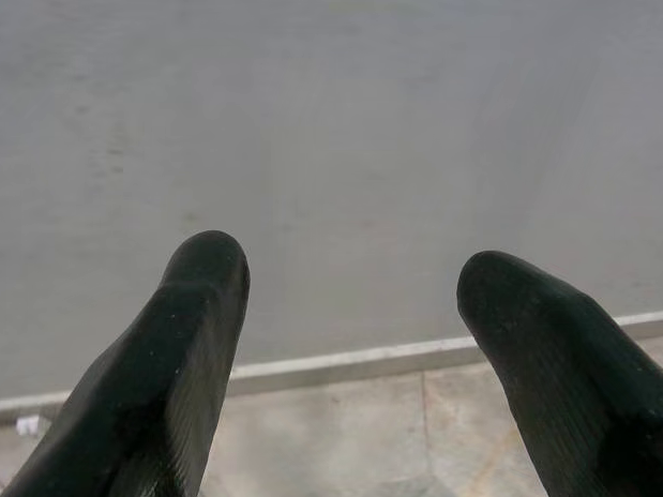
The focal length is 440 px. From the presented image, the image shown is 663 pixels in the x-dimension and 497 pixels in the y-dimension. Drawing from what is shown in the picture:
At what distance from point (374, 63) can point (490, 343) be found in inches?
10.37

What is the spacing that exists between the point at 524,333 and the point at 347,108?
0.283 metres

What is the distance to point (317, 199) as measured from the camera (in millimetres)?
402

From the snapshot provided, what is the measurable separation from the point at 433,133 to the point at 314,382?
1.640ft

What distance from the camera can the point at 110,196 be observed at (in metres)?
0.359

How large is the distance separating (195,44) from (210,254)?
24.2cm

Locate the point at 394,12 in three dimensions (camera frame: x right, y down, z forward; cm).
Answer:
(4.1, -15.6, 28.3)

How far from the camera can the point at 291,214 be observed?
0.412 metres

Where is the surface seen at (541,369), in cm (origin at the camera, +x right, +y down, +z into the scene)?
(3.5, 2.0, 7.3)

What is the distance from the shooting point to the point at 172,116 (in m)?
0.313

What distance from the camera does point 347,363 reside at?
692mm

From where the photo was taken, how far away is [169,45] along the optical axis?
276 mm

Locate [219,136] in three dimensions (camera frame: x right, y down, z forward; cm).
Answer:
(-8.8, -8.6, 33.2)

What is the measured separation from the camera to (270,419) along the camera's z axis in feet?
2.356

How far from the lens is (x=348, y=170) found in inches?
14.97

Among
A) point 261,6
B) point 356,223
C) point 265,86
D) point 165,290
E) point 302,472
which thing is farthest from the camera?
point 302,472

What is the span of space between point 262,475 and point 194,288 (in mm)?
698

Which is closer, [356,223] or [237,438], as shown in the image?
[356,223]

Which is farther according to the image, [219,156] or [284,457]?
[284,457]

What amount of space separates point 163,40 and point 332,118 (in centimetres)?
12.9

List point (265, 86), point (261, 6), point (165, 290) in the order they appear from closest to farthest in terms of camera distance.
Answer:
1. point (165, 290)
2. point (261, 6)
3. point (265, 86)

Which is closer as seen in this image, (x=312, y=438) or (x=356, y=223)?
(x=356, y=223)

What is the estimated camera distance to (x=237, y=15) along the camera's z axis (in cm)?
26.9
